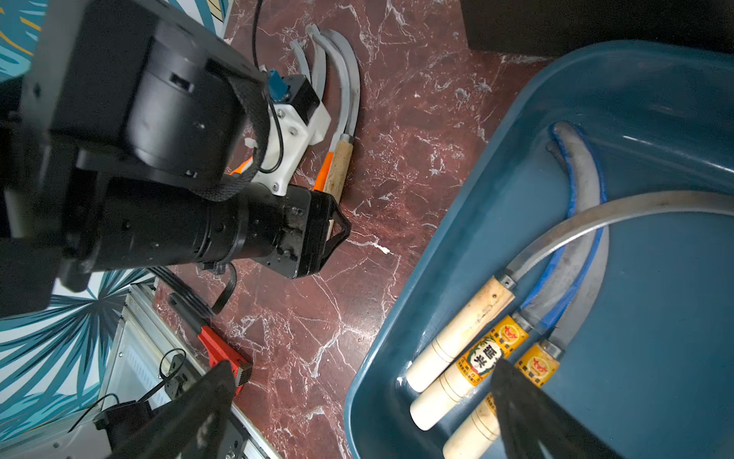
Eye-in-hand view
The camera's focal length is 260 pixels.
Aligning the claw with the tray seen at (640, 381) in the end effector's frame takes 21.1cm right and 9.7cm down.
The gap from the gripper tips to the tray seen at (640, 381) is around 24.1cm.
